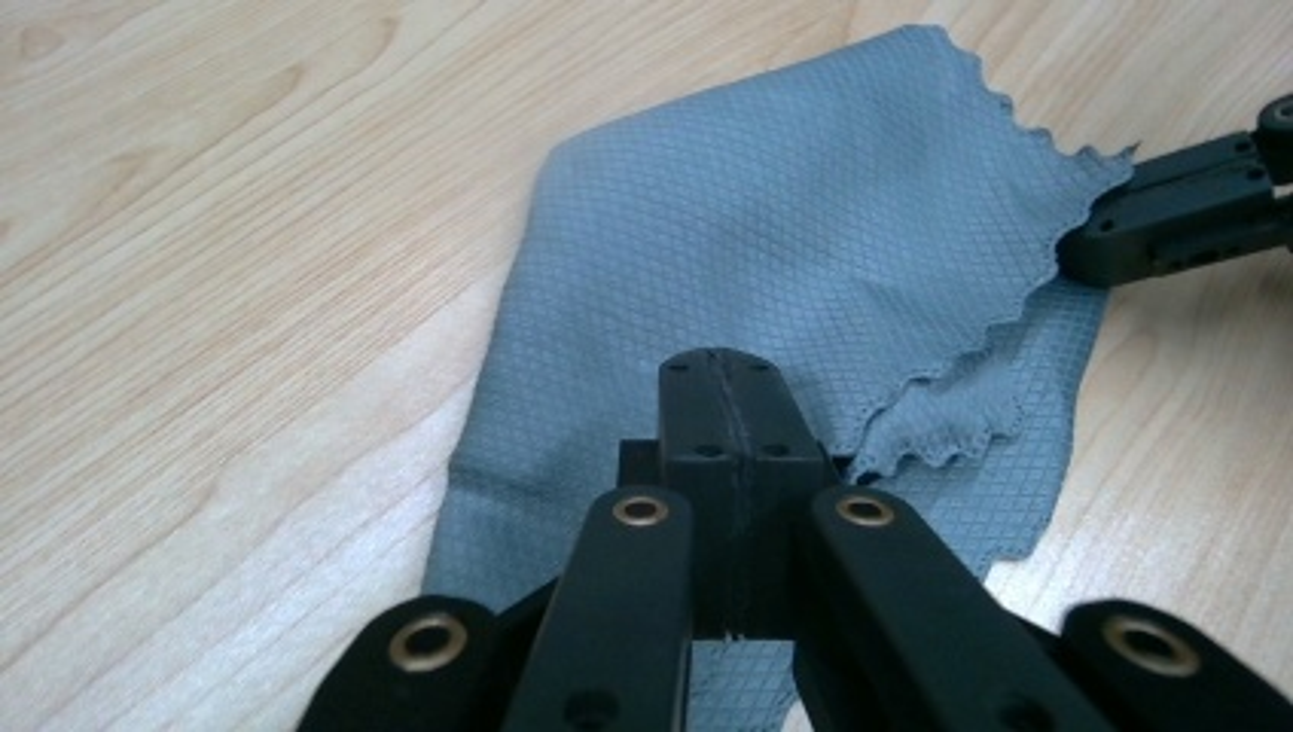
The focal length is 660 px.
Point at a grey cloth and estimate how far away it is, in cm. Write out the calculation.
Position in the image: (809, 221)
Endpoints: (512, 272), (1072, 398)
Span in pixels = sqrt((1072 - 512)**2 + (398 - 272)**2) = 574 px
Real span ~ 13.5 cm
Depth = focal length * real span / span in pixels = 660 * 13.5 / 574 = 15.5 cm
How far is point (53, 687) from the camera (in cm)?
11.8
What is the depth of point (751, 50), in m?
0.212
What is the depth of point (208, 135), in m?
0.180
